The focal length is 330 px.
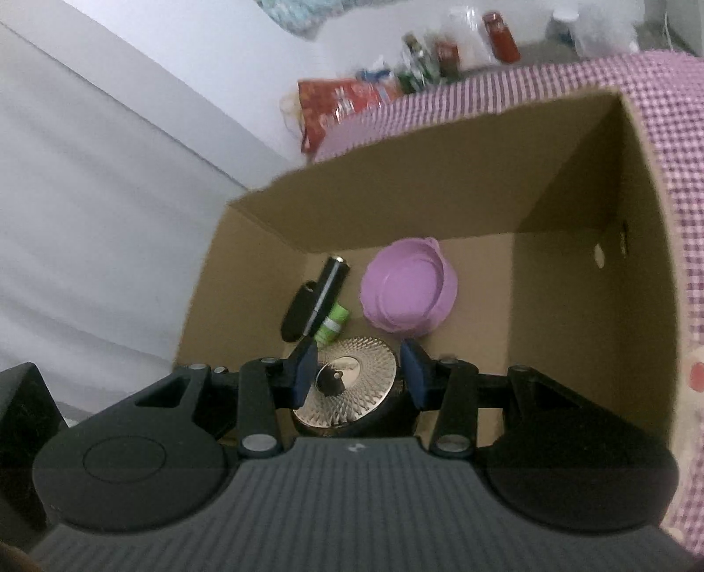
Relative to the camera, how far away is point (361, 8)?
92.2cm

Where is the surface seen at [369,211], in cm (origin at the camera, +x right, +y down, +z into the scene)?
(0.9, -4.6, 25.0)

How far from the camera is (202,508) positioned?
3.8 cm

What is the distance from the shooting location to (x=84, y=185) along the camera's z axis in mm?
738

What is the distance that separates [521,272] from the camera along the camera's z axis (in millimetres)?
211

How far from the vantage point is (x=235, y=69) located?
0.828 meters

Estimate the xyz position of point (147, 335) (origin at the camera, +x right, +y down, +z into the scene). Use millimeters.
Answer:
(-716, 222, 936)

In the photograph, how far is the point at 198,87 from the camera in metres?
0.736

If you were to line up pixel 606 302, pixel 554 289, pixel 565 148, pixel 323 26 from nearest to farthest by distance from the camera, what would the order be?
pixel 565 148 < pixel 606 302 < pixel 554 289 < pixel 323 26

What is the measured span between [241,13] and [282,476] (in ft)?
4.227

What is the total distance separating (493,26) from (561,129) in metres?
1.065

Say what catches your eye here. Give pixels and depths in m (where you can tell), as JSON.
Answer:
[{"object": "purple checked cloth", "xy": [668, 132]}, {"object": "box", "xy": [439, 185], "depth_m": 0.202}]

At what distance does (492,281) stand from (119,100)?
117.1cm

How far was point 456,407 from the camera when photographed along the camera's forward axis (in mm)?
69

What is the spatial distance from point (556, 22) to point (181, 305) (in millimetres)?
1681

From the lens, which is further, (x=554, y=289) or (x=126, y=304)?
(x=126, y=304)

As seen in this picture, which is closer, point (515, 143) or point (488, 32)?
point (515, 143)

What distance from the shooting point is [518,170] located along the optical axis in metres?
0.169
